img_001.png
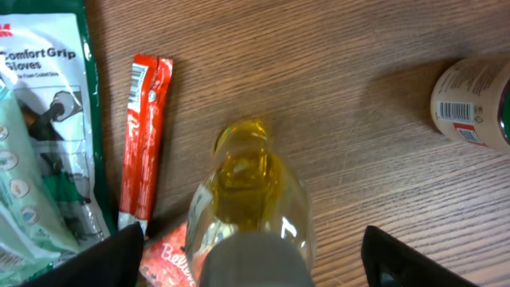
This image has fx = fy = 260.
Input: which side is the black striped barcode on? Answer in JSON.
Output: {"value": "right"}
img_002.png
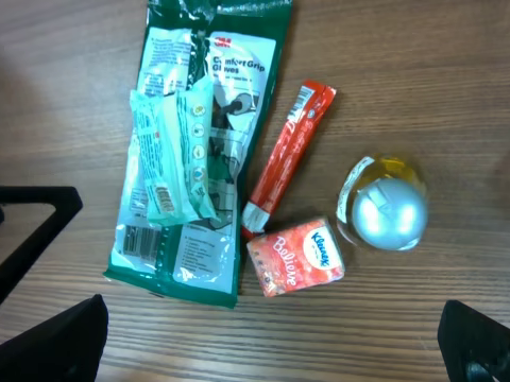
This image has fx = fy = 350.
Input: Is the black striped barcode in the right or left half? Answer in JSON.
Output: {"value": "left"}
